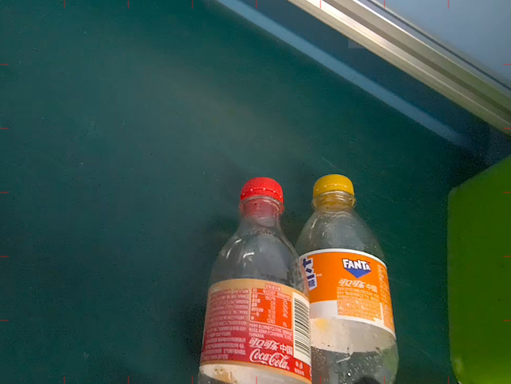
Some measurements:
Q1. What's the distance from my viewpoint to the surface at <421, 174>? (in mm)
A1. It's about 451 millimeters away.

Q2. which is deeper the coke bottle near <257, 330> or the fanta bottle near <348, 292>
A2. The fanta bottle lies farther out.

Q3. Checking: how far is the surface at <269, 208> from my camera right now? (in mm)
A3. 257 millimeters or so.

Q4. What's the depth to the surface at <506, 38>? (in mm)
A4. The surface at <506, 38> sits about 424 millimeters away.

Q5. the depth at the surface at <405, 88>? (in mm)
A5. Approximately 461 millimeters.

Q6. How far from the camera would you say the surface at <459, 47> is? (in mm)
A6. Roughly 432 millimeters.

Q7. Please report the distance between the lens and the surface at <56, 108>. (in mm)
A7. Around 243 millimeters.

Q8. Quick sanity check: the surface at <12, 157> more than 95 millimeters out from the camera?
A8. yep

